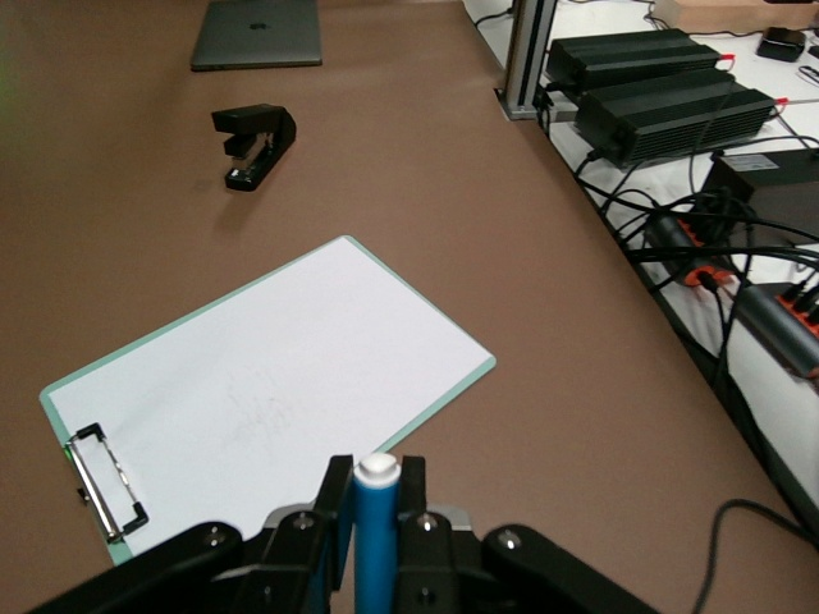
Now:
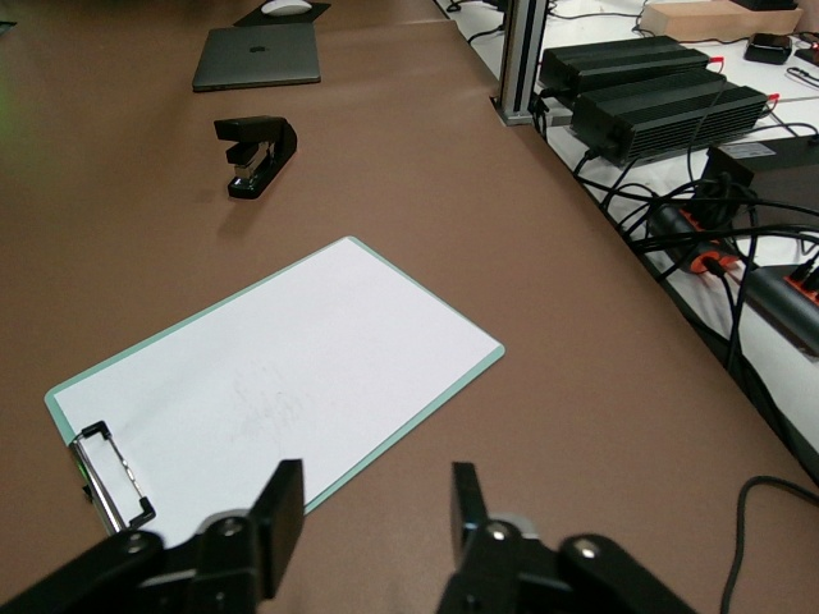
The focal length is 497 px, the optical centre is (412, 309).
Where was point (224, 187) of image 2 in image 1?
[221, 178]
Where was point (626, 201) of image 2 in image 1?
[625, 208]
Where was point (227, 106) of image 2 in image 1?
[226, 89]
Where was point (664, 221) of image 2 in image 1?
[662, 231]
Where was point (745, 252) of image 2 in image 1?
[740, 267]
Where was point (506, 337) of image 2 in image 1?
[497, 347]
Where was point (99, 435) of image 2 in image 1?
[93, 437]
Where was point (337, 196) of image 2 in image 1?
[335, 191]
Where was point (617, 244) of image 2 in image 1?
[613, 253]
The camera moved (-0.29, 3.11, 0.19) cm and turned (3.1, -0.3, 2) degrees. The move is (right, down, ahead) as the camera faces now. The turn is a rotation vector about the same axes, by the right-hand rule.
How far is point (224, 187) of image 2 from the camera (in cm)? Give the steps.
Match in image 1: (221, 178)
Lens distortion: small
Without the rotation = (221, 178) rotated by (-3.1, 0.3, -2) degrees = (222, 213)
Shift in y = 213 - 187 = 26 px
Pixels from centre = 213 - 309 = -96 px
Depth = (focal length * move down - pixels from centre * move ahead) / shift = (497 * 3.11 - (-96) * 0.19) / 26 = (1545.67 - (-18.24)) / 26 = 1563.91 / 26 = 60.2 cm
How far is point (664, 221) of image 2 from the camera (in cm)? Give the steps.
Match in image 1: (662, 231)
Lens distortion: small
Without the rotation = (662, 231) rotated by (-3.1, 0.3, -2) degrees = (661, 250)
Shift in y = 250 - 221 = 29 px
Pixels from centre = 250 - 309 = -59 px
Depth = (focal length * move down - pixels from centre * move ahead) / shift = (497 * 3.11 - (-59) * 0.19) / 29 = (1545.67 - (-11.21)) / 29 = 1556.88 / 29 = 53.7 cm
